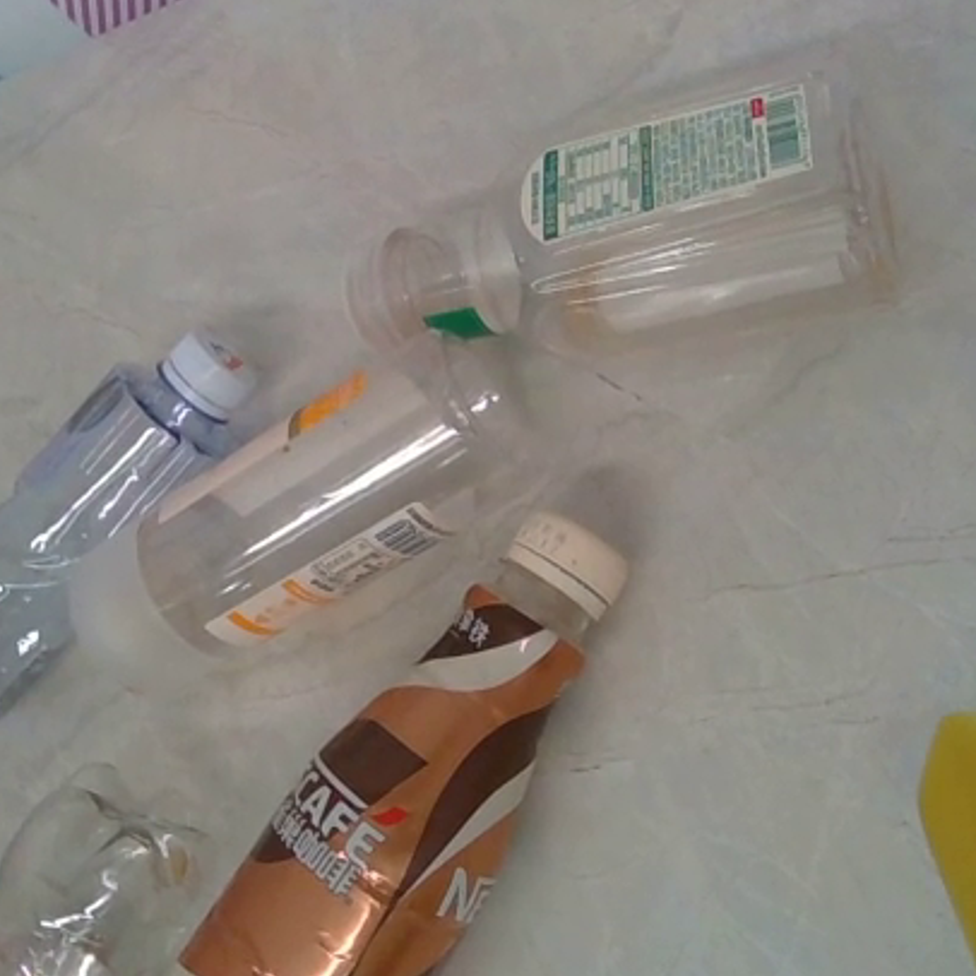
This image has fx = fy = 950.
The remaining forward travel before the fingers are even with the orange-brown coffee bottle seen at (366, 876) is 8.5 centimeters.
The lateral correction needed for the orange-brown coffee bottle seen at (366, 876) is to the left.
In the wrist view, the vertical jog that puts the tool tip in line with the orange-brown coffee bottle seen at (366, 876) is 12.7 centimeters down.
